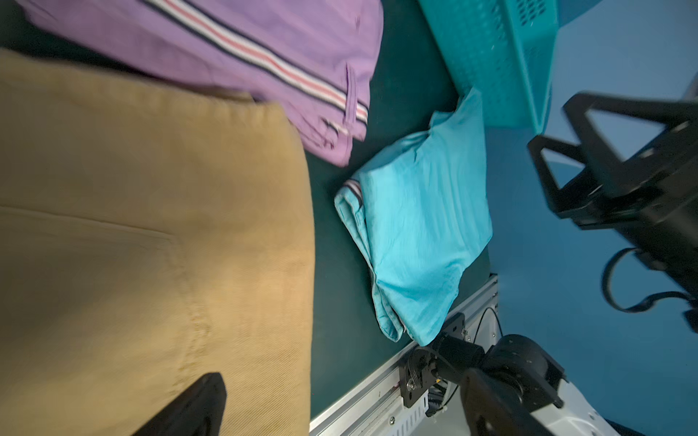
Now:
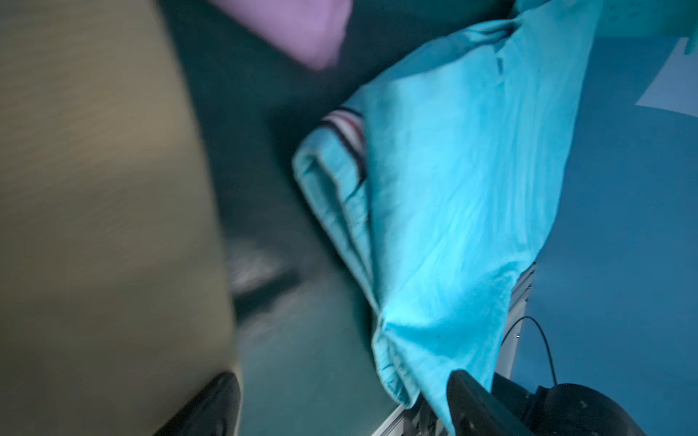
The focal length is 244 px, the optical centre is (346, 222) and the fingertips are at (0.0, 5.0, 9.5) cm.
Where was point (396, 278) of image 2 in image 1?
[379, 250]
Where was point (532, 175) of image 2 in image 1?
[458, 200]
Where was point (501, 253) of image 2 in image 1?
[448, 252]
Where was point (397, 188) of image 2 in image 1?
[375, 207]
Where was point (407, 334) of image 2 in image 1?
[389, 286]
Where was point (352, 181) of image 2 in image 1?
[357, 206]
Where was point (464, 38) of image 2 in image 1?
[401, 144]
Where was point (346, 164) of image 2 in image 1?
[355, 199]
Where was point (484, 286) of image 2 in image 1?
[439, 271]
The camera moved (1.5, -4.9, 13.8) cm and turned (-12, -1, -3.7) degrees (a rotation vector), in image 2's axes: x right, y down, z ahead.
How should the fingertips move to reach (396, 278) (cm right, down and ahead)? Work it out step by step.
Same point in image 1: (379, 250)
Lens distortion: small
With the camera's turn undone = (379, 250) rotated by (12, 1, 3.7) degrees = (383, 201)
Shift in y = 201 - 278 = -77 px
Pixels from centre = 201 - 222 = -21 px
Depth = (focal length · move down - pixels from centre · move ahead) / shift = (244 · (-4.9) - (-21) · 13.8) / (-77) = (-1195.6 - (-289.8)) / (-77) = -905.8 / (-77) = 11.8 cm
Right of the camera ≈ 2.5 cm
Down from the camera ≈ 2.5 cm
From the fingertips = (right, down, depth) - fingertips = (2.5, 2.5, 11.8) - (0.0, 5.0, 9.5) = (2.5, -2.5, 2.3) cm
Between the fingers? no
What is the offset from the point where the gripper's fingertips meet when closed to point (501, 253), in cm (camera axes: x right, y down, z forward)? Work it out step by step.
Same point in image 1: (448, 252)
Lens distortion: small
With the camera's turn undone = (448, 252) rotated by (12, 1, 3.7) degrees = (452, 207)
Shift in x = 452 - 501 = -49 px
Pixels from centre = 452 - 346 = 106 px
Depth = (focal length · move right - pixels from centre · move ahead) / shift = (244 · 1.5 - 106 · 13.8) / (-49) = (366 - 1462.8) / (-49) = -1096.8 / (-49) = 22.4 cm
Right of the camera ≈ 14.3 cm
Down from the camera ≈ 2.6 cm
From the fingertips = (right, down, depth) - fingertips = (14.3, 2.6, 22.4) - (0.0, 5.0, 9.5) = (14.3, -2.4, 12.9) cm
Between the fingers? no
